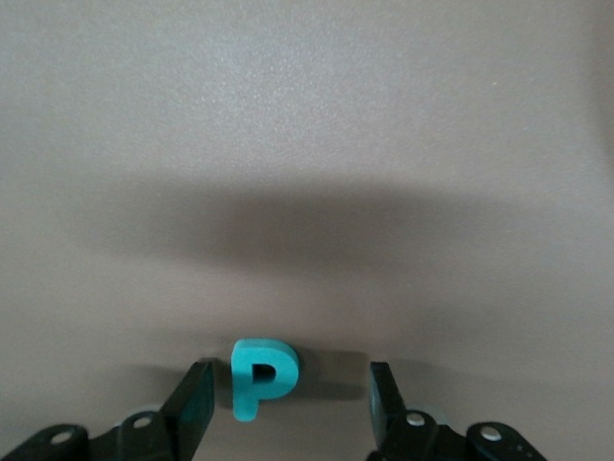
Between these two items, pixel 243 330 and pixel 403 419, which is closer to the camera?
pixel 403 419

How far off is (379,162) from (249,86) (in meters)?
0.053

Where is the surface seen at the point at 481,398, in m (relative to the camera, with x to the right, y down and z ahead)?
(0.072, 0.070, 0.160)

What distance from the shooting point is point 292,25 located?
0.430 feet

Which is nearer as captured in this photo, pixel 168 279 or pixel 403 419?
pixel 403 419

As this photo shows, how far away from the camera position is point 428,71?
13.4cm

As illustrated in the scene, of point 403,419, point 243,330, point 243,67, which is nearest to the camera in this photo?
point 403,419

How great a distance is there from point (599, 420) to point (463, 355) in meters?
0.067

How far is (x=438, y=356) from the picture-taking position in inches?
6.15

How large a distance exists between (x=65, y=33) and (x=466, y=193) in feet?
0.492

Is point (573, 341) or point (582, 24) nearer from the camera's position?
point (582, 24)

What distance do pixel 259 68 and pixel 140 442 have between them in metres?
0.118

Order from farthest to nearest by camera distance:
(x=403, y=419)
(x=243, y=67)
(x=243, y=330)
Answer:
(x=243, y=330)
(x=243, y=67)
(x=403, y=419)

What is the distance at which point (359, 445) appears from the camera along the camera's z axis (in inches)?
6.45

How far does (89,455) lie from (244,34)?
0.440 feet

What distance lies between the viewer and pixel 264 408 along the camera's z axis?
16.1cm

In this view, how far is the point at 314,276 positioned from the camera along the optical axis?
150 mm

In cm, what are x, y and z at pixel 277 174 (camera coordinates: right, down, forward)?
(-1.1, -2.0, 14.3)

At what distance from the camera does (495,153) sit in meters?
0.140

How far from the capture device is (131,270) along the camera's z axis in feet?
0.492

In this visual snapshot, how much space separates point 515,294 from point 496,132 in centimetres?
6.3

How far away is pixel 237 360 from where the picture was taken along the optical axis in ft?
0.494

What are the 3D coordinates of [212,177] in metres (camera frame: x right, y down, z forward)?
(-0.034, -0.019, 0.143)
